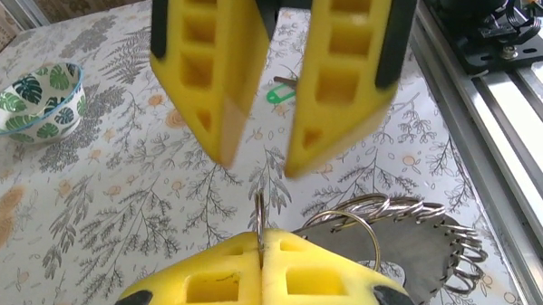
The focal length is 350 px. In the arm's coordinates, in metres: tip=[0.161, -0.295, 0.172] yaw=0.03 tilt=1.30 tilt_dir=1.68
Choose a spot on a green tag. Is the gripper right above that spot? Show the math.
Green tag: pixel (274, 97)
Where the gripper would land: below the image
Gap right in the image ≈ -0.026 m
Gap up in the image ≈ 0.249 m
Image right, in the arm's axes = (cos(yaw), sin(yaw)) = (cos(0.03), sin(0.03)) = (1.000, 0.030)
Image up, in the arm's axes = (-sin(yaw), cos(yaw)) = (-0.030, 1.000)
Move = gap right · image right + gap up · image up = -0.026 · (1.000, 0.030) + 0.249 · (-0.030, 1.000) = (-0.033, 0.248) m
New position = tip + move = (0.161, -0.295) + (-0.033, 0.248) = (0.128, -0.047) m
Distance to move = √((-0.033)² + 0.248²) = 0.250 m
Lined up (within 0.02 m)? 0.250 ≥ 0.02, so no
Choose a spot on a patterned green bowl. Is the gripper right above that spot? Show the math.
Patterned green bowl: pixel (46, 119)
Where the gripper would land: below the image
Gap right in the image ≈ -0.261 m
Gap up in the image ≈ 0.232 m
Image right, in the arm's axes = (cos(yaw), sin(yaw)) = (cos(0.03), sin(0.03)) = (1.000, 0.030)
Image up, in the arm's axes = (-sin(yaw), cos(yaw)) = (-0.030, 1.000)
Move = gap right · image right + gap up · image up = -0.261 · (1.000, 0.030) + 0.232 · (-0.030, 1.000) = (-0.268, 0.224) m
New position = tip + move = (0.161, -0.295) + (-0.268, 0.224) = (-0.107, -0.071) m
Distance to move = √((-0.268)² + 0.224²) = 0.349 m
Lined up (within 0.02 m)? 0.349 ≥ 0.02, so no
